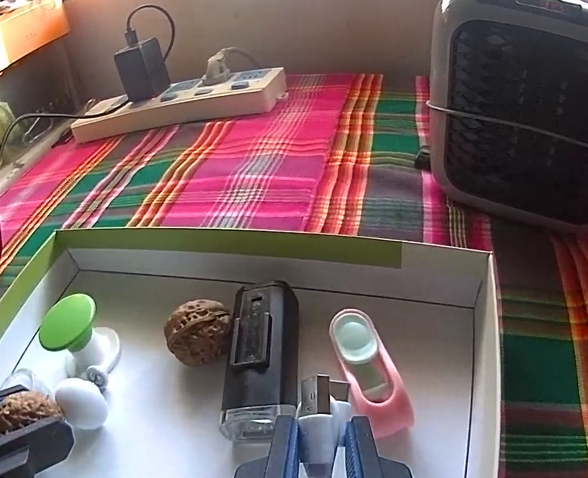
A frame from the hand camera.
Query: How far away does the spot at <430, 22> sit from the point where this was shot?
1. 16.4in 2. 8.7in 3. 4.6in
Result: 1
Query: If I'm looking through this camera, how far away is the spot at <41, 432>?
1. 7.2in 2. 4.5in 3. 11.5in
Result: 2
Query: Tell me the distance from the viewpoint to the spot at <425, 334>.
1. 2.5in 2. 6.5in 3. 4.0in
Result: 2
Query: How far away does the spot at <345, 405> sit from the point where this was shot?
1. 9.8in 2. 20.8in 3. 4.6in 4. 44.1in
Result: 3
